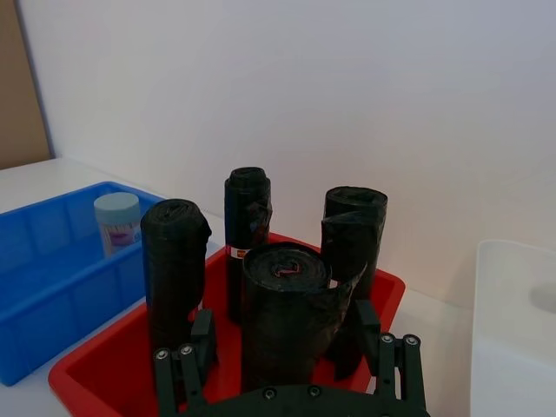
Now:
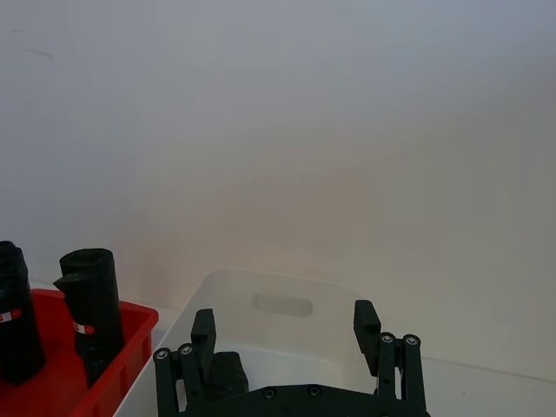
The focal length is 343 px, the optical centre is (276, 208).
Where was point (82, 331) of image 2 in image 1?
[334, 287]
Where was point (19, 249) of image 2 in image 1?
[268, 181]
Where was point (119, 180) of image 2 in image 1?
[355, 117]
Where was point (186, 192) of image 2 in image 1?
[445, 135]
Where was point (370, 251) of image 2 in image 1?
out of view
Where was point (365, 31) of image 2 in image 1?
out of view
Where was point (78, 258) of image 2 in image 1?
[346, 196]
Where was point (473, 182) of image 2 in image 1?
out of view
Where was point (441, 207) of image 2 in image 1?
out of view
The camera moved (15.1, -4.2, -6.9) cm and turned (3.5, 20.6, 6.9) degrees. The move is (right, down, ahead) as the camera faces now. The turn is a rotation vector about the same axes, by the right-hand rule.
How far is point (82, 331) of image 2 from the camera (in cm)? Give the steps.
Same point in image 1: (334, 287)
Lens distortion: small
Without the rotation = (334, 287) rotated by (-3.5, -20.6, -6.9) degrees = (220, 309)
Disparity in x = 220 - 82 = 138 px
Pixels from centre = 220 - 276 = -56 px
Depth = (focal length · move right - pixels from centre · move ahead) / disparity = (343 · 15.1 - (-56) · (-6.9)) / 138 = (5179.3 - 386.4) / 138 = 4792.9 / 138 = 34.7 cm
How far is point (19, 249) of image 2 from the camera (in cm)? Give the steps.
Same point in image 1: (268, 181)
Lens distortion: small
Without the rotation = (268, 181) rotated by (-3.5, -20.6, -6.9) degrees = (136, 210)
Disparity in x = 136 - 19 = 117 px
Pixels from centre = 136 - 276 = -140 px
Depth = (focal length · move right - pixels from centre · move ahead) / disparity = (343 · 15.1 - (-140) · (-6.9)) / 117 = (5179.3 - 966) / 117 = 4213.3 / 117 = 36.0 cm
